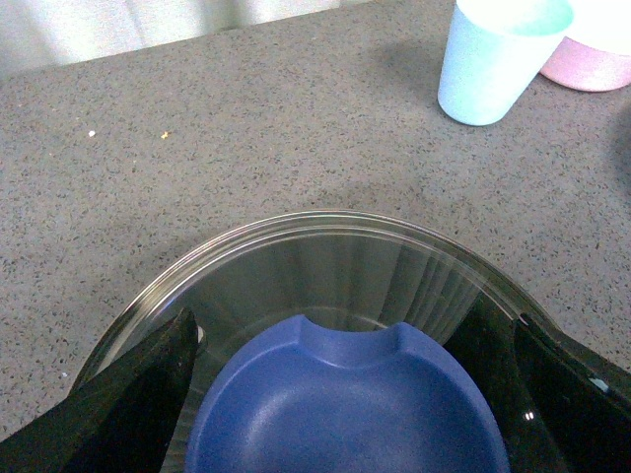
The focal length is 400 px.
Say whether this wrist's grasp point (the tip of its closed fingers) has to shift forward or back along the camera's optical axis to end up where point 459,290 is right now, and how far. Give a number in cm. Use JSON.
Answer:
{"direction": "forward", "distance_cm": 4.6}

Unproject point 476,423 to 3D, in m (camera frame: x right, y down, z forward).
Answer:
(0.032, 0.035, 0.077)

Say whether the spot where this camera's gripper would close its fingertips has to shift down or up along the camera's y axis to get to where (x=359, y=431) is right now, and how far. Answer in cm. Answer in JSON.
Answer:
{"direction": "down", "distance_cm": 1.8}

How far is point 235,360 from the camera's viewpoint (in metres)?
0.08

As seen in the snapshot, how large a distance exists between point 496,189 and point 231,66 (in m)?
0.24

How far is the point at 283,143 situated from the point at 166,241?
112 millimetres

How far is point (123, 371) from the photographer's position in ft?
0.24

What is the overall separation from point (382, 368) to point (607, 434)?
0.04 m

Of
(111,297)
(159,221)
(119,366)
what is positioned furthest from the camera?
(159,221)

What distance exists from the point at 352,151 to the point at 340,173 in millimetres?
24

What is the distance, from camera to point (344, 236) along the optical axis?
0.15 metres

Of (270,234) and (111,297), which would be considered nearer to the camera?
(270,234)

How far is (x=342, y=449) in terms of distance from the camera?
80mm

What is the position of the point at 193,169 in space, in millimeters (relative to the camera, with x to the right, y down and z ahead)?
(-86, -52, 279)

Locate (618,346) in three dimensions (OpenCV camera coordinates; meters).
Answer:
(0.170, 0.058, 0.219)

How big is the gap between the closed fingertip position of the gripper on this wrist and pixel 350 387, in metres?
0.02

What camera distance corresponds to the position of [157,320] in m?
0.13

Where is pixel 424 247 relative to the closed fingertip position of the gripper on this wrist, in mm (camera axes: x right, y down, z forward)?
(33, -19, 51)

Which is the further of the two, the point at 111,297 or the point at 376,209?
the point at 376,209

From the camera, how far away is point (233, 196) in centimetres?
26.7

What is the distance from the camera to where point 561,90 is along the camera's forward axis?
1.102ft

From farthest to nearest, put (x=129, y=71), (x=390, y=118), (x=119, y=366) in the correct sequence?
(x=129, y=71), (x=390, y=118), (x=119, y=366)

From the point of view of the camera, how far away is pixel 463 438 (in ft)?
0.25

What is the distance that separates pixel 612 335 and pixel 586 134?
0.17 metres

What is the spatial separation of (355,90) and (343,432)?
0.982ft

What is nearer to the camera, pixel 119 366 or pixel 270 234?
pixel 119 366

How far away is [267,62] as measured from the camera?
346 mm
